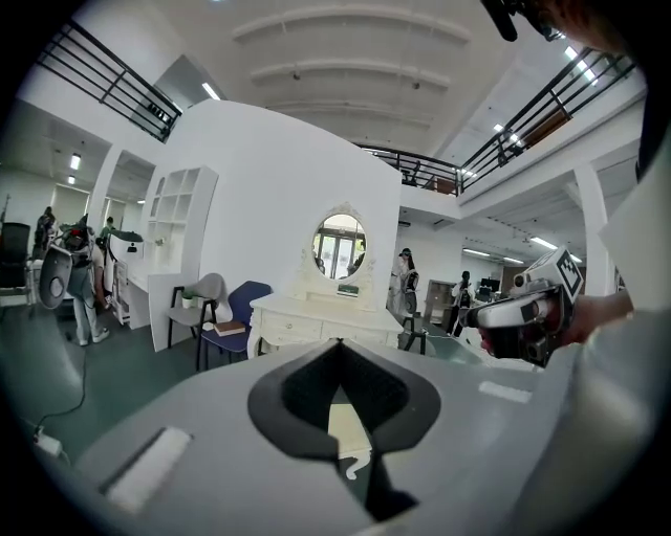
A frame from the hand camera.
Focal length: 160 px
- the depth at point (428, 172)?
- Close to 2873 millimeters.
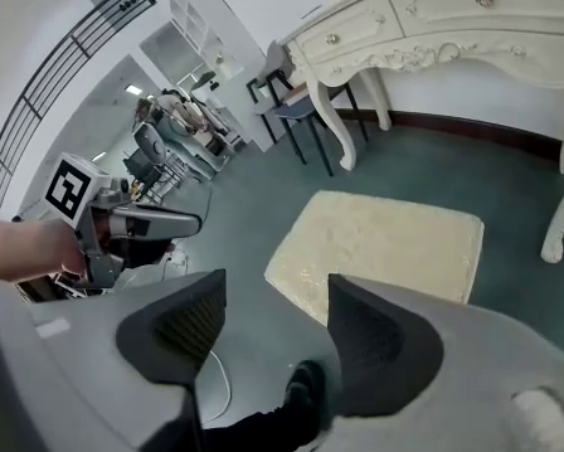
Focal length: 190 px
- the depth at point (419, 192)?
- Close to 704 millimeters.
